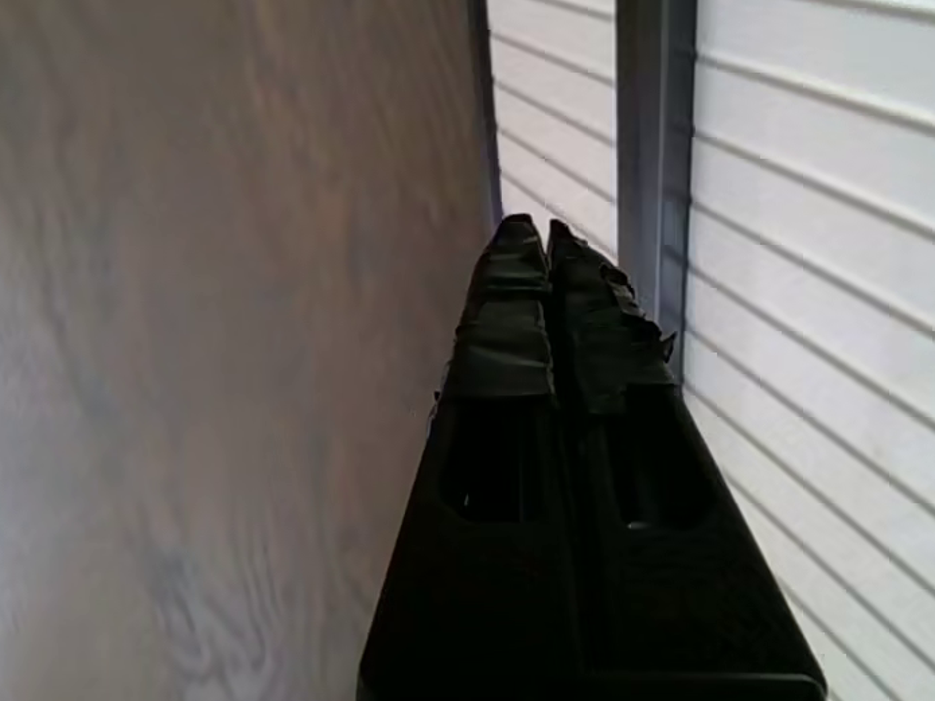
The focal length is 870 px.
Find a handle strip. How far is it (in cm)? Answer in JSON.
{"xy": [659, 15], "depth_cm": 22.7}
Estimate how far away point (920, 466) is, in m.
0.195
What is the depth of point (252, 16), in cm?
44.4
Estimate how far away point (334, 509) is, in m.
0.596
